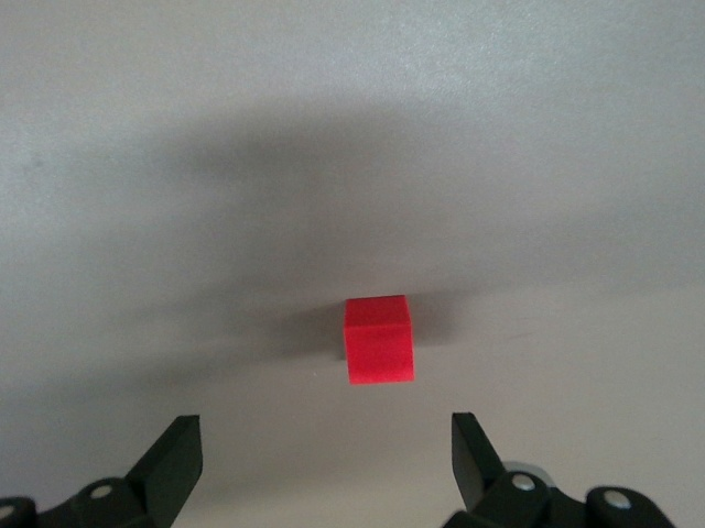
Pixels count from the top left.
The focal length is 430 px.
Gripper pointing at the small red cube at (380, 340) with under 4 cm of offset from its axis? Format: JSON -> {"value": true}
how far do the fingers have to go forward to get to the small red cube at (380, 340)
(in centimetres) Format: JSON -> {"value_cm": 6.0}
